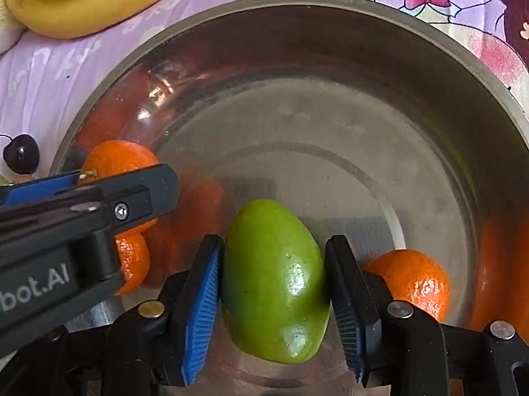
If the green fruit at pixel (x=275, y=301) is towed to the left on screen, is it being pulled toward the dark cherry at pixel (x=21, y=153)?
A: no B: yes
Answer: B
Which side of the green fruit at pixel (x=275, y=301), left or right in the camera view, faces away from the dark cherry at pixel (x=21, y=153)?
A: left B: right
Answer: B
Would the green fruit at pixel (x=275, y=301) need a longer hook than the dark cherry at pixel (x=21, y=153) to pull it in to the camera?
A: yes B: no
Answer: B
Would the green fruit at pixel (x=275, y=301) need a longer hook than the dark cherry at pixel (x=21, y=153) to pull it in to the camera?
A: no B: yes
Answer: A
